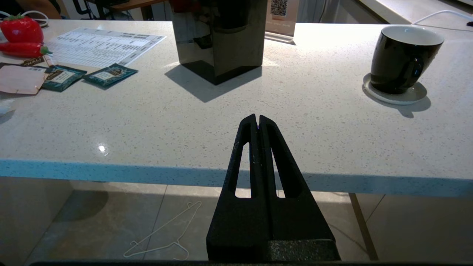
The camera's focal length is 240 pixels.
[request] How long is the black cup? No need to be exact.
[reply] about 0.13 meters
